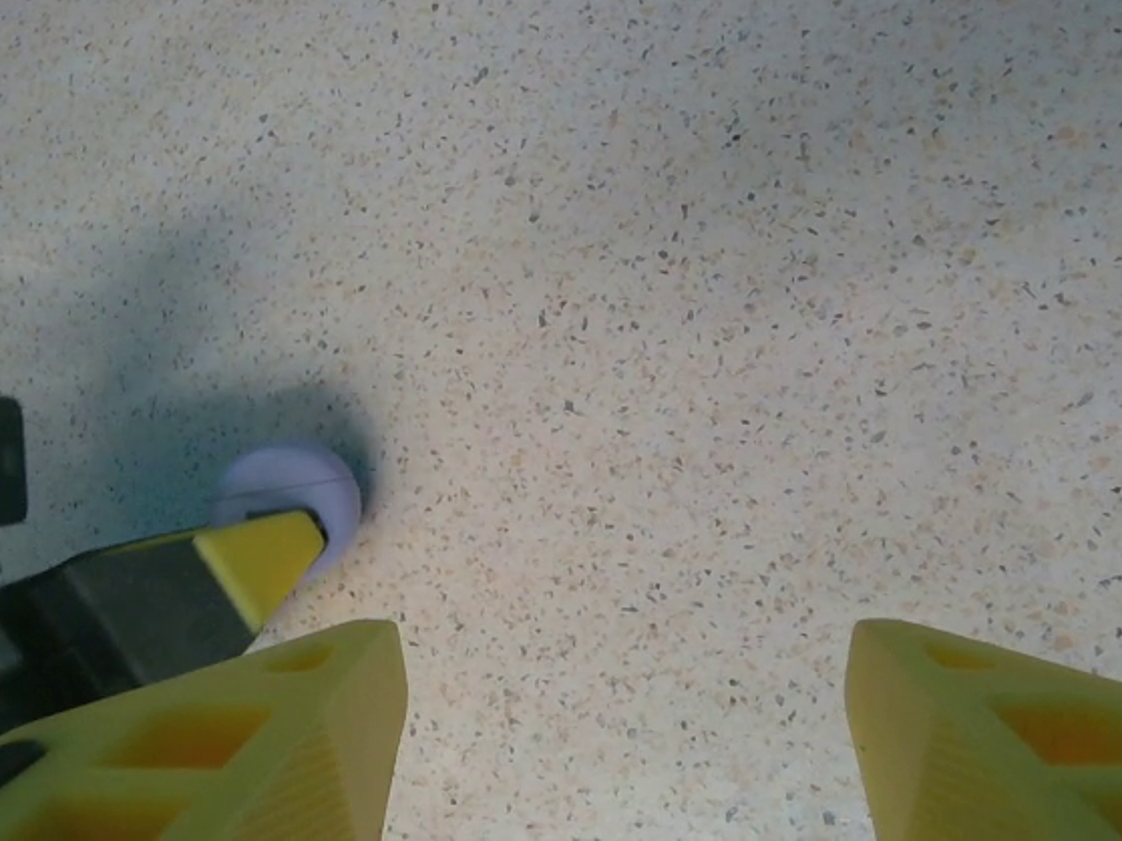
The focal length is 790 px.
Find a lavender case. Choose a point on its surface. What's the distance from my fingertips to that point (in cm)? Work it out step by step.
Where the fingertips would meet: pixel (623, 658), depth: about 9.3 cm
Lavender case: pixel (298, 475), depth: about 27.6 cm
Ahead = object depth - fingertip depth = 27.6 - 9.3 = 18.3 cm
Right of the fingertips: about -11.1 cm
Down from the fingertips: about 0.4 cm
Straight-line distance = sqrt(ahead^2 + right^2 + down^2) = sqrt(18.3^2 + (-11.1)^2 + 0.4^2) = 21.4 cm
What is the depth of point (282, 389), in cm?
31.6
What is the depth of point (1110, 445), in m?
0.203
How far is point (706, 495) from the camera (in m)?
0.244
